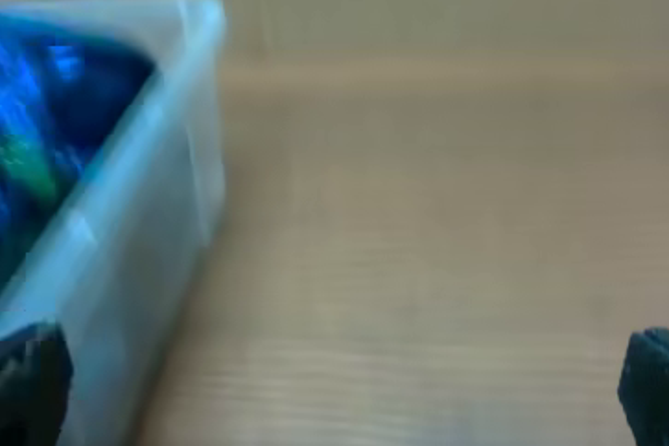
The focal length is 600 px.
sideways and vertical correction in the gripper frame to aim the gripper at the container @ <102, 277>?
88 millimeters left, 63 millimeters down

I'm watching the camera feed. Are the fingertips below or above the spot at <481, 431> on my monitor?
above

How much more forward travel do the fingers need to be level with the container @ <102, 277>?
102 millimeters

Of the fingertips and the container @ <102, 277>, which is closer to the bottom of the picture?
the fingertips

